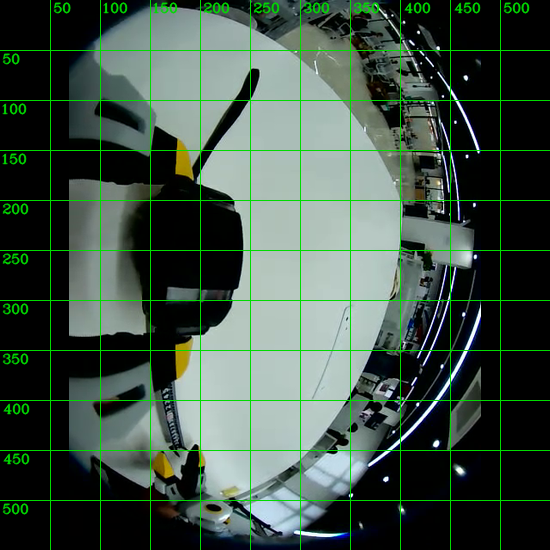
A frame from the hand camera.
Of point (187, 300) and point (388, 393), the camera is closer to point (187, 300).
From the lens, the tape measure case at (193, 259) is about 7 cm away.
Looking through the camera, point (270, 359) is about 24 cm away.
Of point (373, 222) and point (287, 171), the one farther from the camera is point (373, 222).
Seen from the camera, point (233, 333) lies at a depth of 19 cm.
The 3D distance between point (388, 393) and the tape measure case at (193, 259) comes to 415 cm.
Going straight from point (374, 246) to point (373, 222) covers 7 cm.
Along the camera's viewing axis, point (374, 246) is 44 cm out.
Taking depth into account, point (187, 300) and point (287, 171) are 18 cm apart.
